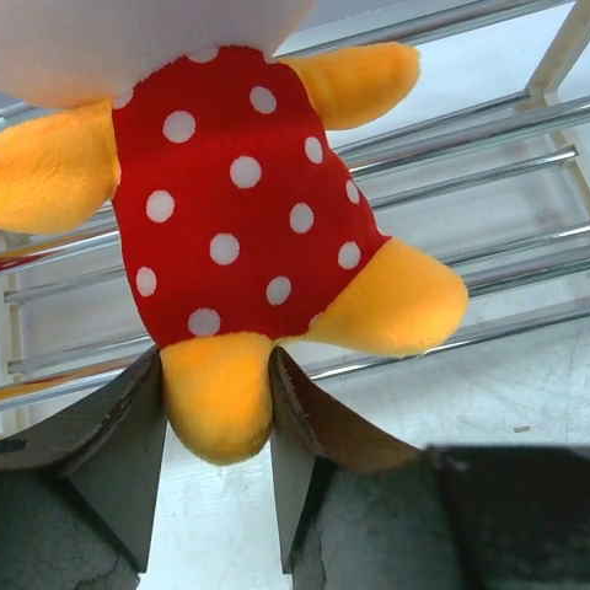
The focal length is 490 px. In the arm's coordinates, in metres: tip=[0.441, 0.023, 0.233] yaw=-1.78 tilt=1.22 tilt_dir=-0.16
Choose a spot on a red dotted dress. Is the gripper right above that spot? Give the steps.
Red dotted dress: pixel (246, 221)
Where the gripper would land: (220, 356)
Error right in the image ≈ 0.013 m
Error up in the image ≈ 0.027 m
Image right, in the arm's axes = (cos(yaw), sin(yaw)) = (cos(-1.78), sin(-1.78)) = (-0.208, -0.978)
Image up, in the arm's axes = (-sin(yaw), cos(yaw)) = (0.978, -0.208)
Move = error right × image right + error up × image up = 0.013 × (-0.208, -0.978) + 0.027 × (0.978, -0.208) = (0.024, -0.018) m
Target = tip + move = (0.441, 0.023) + (0.024, -0.018) = (0.465, 0.005) m
Length of the move = √(0.024² + (-0.018)²) = 0.030 m
Lined up (within 0.02 m)? 0.030 ≥ 0.02, so no
